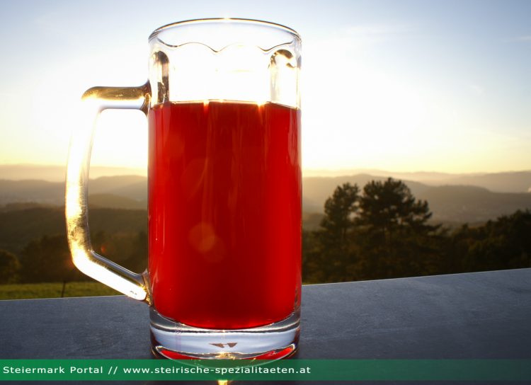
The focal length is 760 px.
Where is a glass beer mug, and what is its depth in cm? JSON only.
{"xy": [210, 189], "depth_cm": 39.5}
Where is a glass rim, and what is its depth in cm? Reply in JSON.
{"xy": [224, 20], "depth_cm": 40.8}
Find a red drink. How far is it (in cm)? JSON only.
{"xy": [225, 214], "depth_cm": 39.5}
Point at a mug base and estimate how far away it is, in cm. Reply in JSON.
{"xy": [224, 340], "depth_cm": 39.4}
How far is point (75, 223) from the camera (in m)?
0.439
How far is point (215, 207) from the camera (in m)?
0.395
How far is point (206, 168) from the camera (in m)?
0.396
